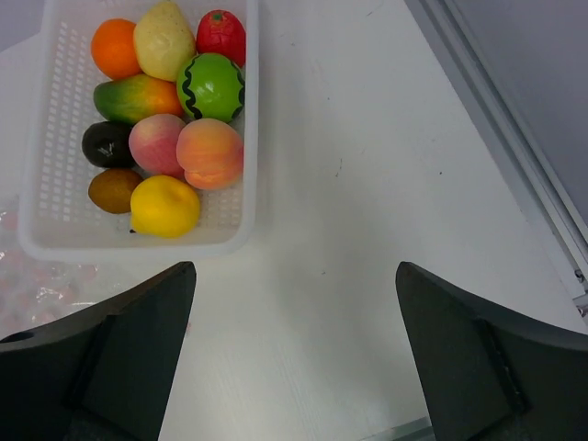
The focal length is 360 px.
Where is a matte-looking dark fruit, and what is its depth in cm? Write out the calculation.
Position in the image: (105, 141)
Opposite edges: (108, 121), (108, 167)
Size in the image = 167 - 121 = 46 px
Physical size ~ 5.7 cm
Depth = focal length * physical size / size in the image = 360 * 5.7 / 46 = 44.6 cm
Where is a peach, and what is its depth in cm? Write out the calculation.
Position in the image: (209, 151)
Opposite edges: (209, 118), (209, 189)
Size in the image = 189 - 118 = 71 px
Physical size ~ 7.9 cm
Depth = focal length * physical size / size in the image = 360 * 7.9 / 71 = 40.1 cm
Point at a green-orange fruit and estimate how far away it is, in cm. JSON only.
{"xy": [133, 98], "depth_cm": 43.7}
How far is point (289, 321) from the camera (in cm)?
42.8
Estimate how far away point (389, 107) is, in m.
0.456
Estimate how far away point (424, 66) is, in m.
0.459
